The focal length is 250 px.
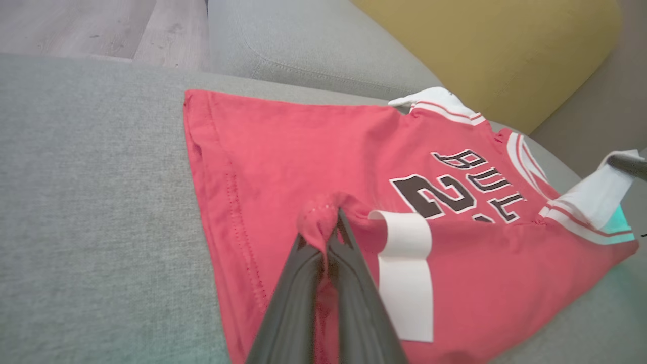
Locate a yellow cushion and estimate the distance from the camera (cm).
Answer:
[496, 46], 59.1 cm

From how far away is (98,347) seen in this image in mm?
85

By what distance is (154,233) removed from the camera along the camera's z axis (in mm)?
117

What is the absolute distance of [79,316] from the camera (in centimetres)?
8.8

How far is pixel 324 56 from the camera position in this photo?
18.31 inches

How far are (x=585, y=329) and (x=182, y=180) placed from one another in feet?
1.005

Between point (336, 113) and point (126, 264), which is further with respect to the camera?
point (336, 113)

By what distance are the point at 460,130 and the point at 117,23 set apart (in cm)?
138.7

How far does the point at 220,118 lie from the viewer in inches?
7.24

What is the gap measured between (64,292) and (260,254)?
0.077m

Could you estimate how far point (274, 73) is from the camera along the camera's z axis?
0.422 meters

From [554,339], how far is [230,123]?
0.274m

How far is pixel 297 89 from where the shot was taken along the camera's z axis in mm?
279

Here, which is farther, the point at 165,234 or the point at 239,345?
the point at 165,234

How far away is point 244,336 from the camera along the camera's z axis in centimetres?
9.8

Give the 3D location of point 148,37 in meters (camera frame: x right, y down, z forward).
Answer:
(-0.724, -0.645, 0.982)

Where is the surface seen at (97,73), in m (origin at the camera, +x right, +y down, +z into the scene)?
(-0.183, -0.097, 0.190)
